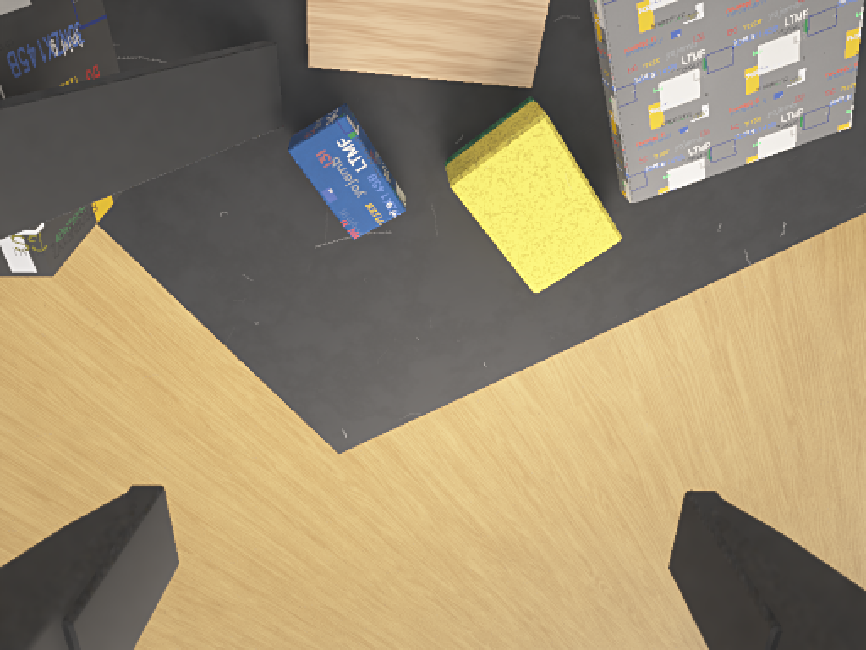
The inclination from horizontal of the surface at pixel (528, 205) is 0°.
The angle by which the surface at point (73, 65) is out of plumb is 0°.
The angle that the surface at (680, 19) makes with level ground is 0°.
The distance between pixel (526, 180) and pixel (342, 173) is 10.0 centimeters.
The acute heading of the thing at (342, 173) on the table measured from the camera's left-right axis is 61°.
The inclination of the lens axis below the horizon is 53°.
